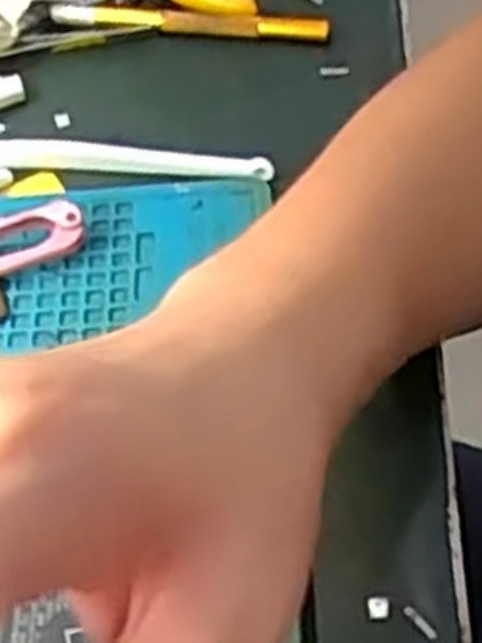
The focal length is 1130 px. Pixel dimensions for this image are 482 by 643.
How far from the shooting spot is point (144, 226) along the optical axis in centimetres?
38.3

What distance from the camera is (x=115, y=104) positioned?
1.432ft

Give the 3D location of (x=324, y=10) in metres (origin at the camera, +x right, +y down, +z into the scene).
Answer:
(0.032, -0.122, 0.447)

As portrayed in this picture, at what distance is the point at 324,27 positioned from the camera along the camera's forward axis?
0.435m

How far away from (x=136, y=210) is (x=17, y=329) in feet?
0.200

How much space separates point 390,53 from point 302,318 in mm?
231

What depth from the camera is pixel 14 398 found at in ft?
0.575

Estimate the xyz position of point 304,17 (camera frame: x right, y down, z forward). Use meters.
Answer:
(0.024, -0.117, 0.438)

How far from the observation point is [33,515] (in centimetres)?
16.0

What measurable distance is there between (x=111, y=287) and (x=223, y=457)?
183 mm

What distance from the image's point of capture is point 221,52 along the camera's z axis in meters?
0.444

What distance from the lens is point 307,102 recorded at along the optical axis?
43.4cm

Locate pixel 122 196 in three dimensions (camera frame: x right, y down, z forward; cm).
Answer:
(-4.1, -4.4, 39.1)

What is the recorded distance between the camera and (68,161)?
40.9cm

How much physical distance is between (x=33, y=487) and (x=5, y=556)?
0.035 ft

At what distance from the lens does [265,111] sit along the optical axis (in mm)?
433
